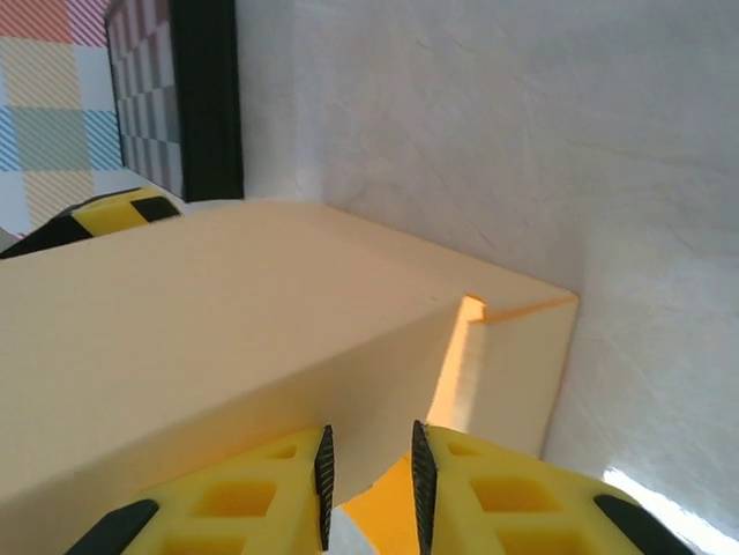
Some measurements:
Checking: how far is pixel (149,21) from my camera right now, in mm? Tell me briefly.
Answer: The camera sees pixel (149,21) at a depth of 345 millimetres.
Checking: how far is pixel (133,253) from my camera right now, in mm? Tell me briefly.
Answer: The range from the camera to pixel (133,253) is 153 millimetres.
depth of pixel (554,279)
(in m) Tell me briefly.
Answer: The camera sees pixel (554,279) at a depth of 0.132 metres.
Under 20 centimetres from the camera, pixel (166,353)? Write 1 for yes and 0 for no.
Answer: 1
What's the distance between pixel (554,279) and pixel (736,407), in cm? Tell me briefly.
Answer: In the real scene, pixel (554,279) and pixel (736,407) are separated by 5.1 centimetres, point to point.
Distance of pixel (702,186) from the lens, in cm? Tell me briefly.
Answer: Relative to the camera, pixel (702,186) sits at a depth of 9.8 centimetres.
